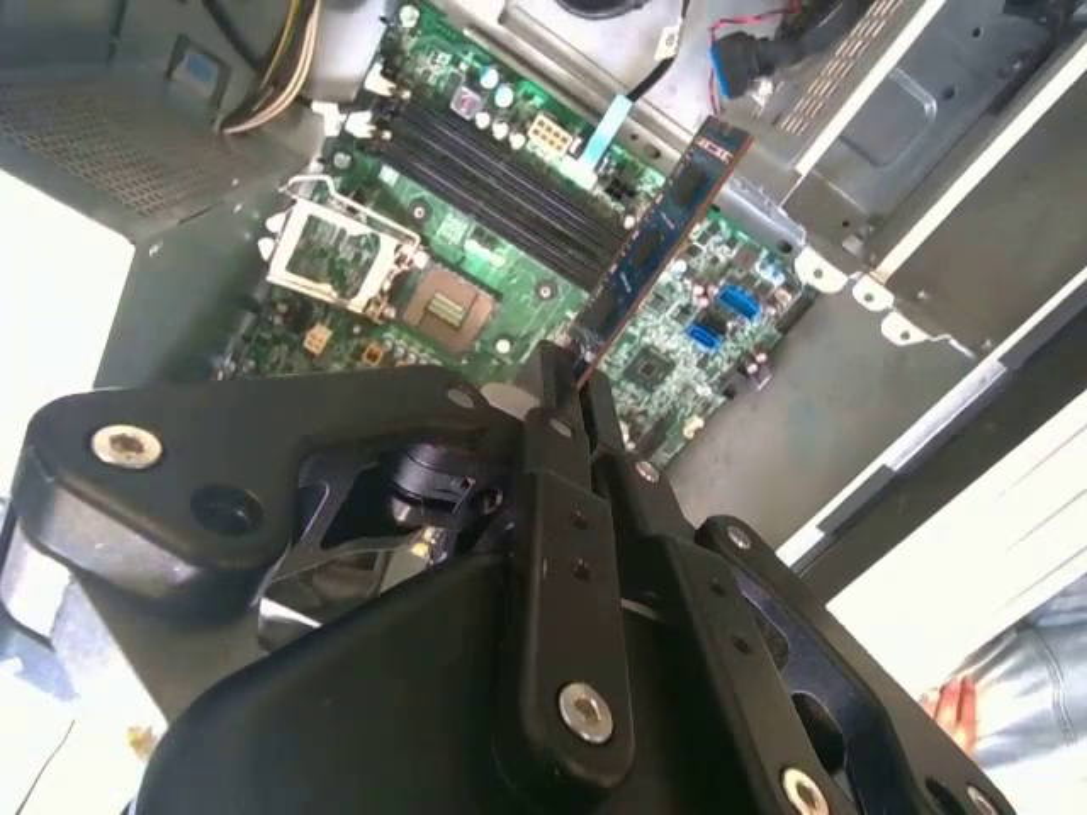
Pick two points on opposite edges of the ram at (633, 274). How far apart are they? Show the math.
Physical span ≈ 5.8 cm
Edges: (579, 358), (731, 127)
Span in the image = √((731 − 579)² + (358 − 127)²) = 277 px
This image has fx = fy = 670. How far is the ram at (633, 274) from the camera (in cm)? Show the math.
Depth = focal length × physical span ÷ span in the image = 670 × 5.8 ÷ 277 = 14.0 cm
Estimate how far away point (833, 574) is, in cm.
23.6
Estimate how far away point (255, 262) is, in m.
0.34
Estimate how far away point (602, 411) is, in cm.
14.1
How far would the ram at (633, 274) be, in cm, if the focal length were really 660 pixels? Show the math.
Depth = focal length × physical span ÷ span in the image = 660 × 5.8 ÷ 277 = 13.8 cm
